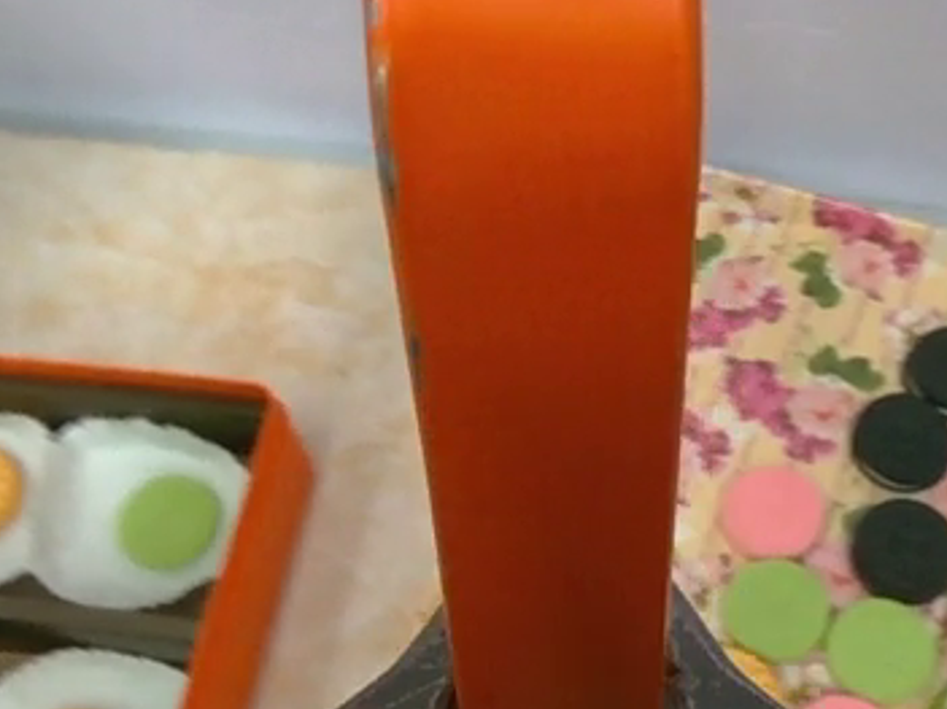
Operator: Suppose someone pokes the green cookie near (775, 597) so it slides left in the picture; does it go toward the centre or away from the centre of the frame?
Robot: Toward the centre
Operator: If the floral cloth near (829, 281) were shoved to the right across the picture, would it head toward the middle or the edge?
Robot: The edge
